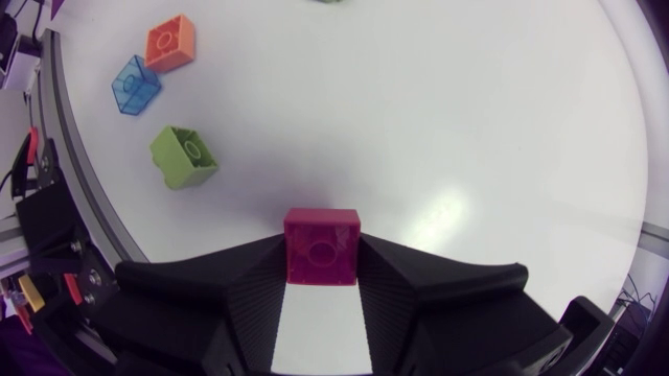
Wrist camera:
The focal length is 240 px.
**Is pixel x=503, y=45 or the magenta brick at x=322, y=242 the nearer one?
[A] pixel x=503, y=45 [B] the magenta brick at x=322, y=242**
[B]

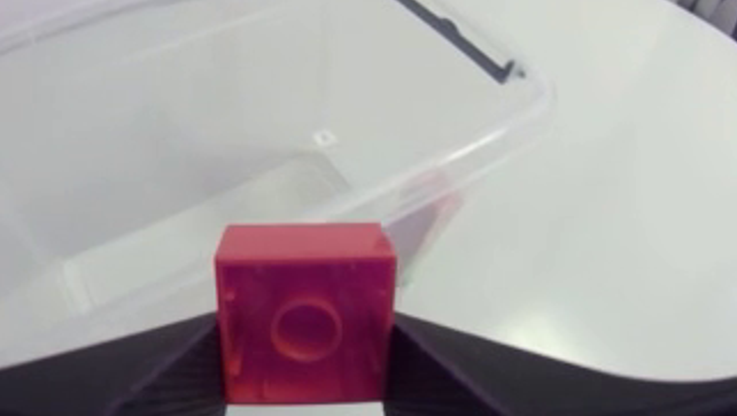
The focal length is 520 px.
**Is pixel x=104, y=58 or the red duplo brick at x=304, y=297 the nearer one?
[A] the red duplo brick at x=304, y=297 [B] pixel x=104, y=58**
[A]

